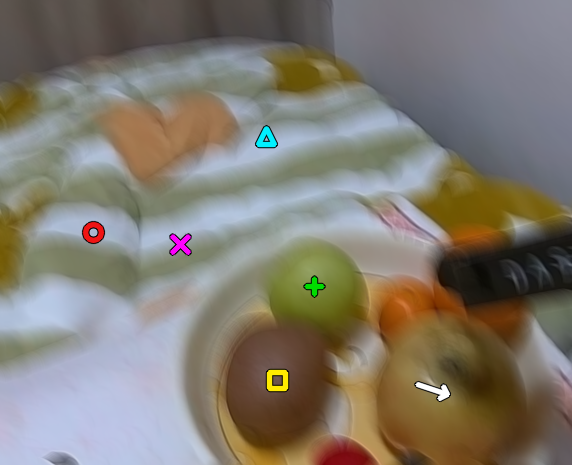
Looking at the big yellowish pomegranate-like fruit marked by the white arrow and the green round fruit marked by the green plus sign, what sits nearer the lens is the big yellowish pomegranate-like fruit.
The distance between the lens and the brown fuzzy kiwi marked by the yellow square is 24.7 centimeters.
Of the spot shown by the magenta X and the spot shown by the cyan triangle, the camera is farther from the spot shown by the cyan triangle.
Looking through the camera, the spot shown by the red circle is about 63.8 centimeters away.
